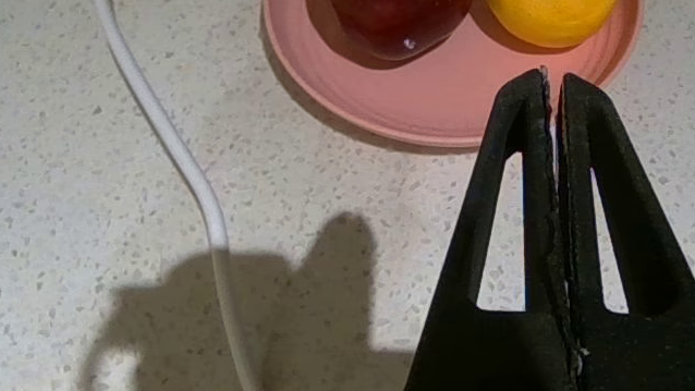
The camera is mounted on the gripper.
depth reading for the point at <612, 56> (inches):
13.9
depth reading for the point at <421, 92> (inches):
14.2
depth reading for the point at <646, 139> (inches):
13.3
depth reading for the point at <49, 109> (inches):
15.2
